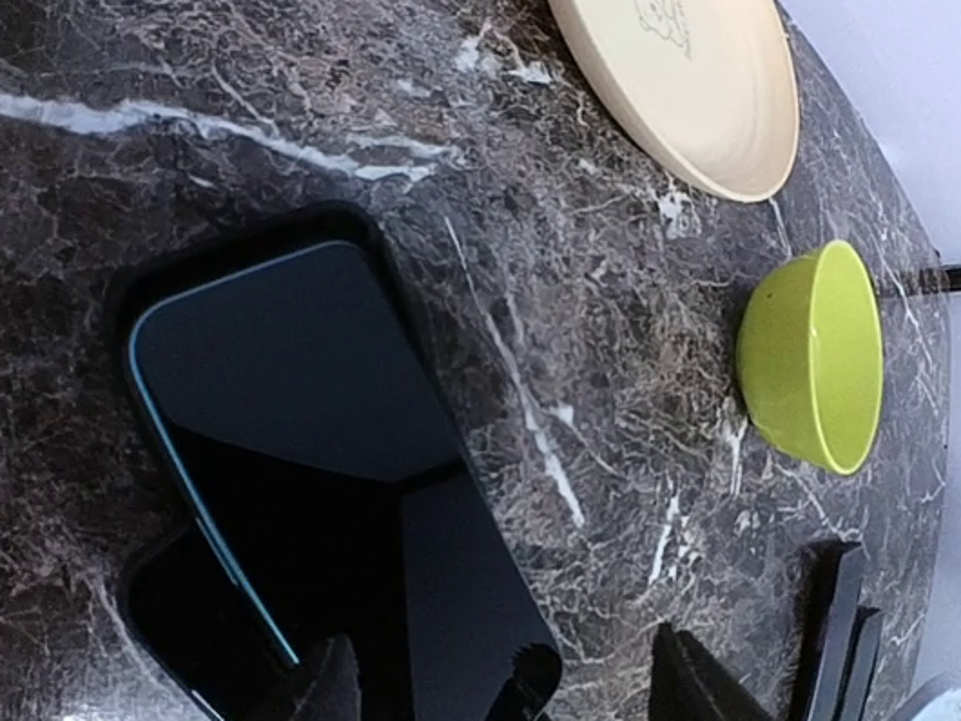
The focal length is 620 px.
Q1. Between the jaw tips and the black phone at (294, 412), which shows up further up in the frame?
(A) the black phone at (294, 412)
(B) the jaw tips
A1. (A) the black phone at (294, 412)

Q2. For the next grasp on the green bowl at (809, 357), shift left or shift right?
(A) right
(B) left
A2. (A) right

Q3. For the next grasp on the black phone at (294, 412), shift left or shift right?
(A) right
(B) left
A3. (B) left

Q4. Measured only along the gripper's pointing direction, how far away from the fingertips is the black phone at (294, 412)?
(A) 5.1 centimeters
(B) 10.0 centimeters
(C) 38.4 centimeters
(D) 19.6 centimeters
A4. (A) 5.1 centimeters

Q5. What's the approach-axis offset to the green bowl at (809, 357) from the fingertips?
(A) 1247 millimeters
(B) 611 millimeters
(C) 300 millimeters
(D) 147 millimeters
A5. (D) 147 millimeters

